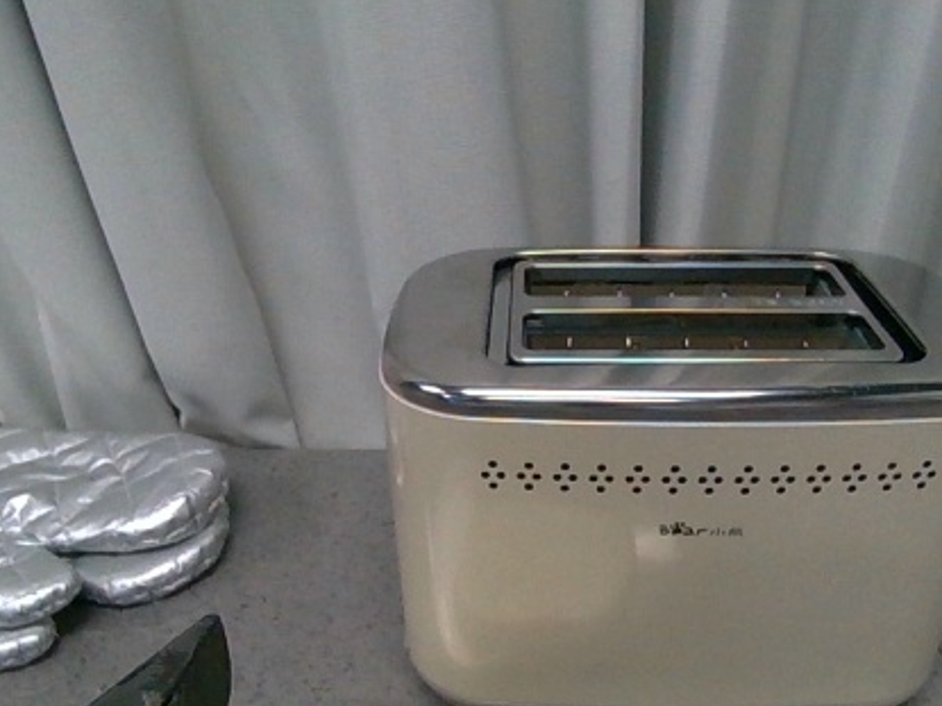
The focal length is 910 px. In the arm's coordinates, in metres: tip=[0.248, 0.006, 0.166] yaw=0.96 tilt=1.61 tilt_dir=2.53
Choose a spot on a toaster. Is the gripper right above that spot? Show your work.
Toaster: at (693, 473)
Where the gripper would land: below the image
Offset right in the image ≈ 0.057 m
Offset up in the image ≈ 0.211 m
Image right, in the arm's axes = (cos(yaw), sin(yaw)) = (cos(0.96), sin(0.96)) = (0.574, 0.819)
Image up, in the arm's axes = (-sin(yaw), cos(yaw)) = (-0.819, 0.574)
Move = offset right * image right + offset up * image up = 0.057 * (0.574, 0.819) + 0.211 * (-0.819, 0.574) = (-0.140, 0.168) m
Target = tip + move = (0.248, 0.006) + (-0.140, 0.168) = (0.108, 0.174) m
Distance to move = sqrt((-0.140)^2 + 0.168^2) = 0.219 m
Lined up (within 0.02 m)? 0.219 >= 0.02, so no
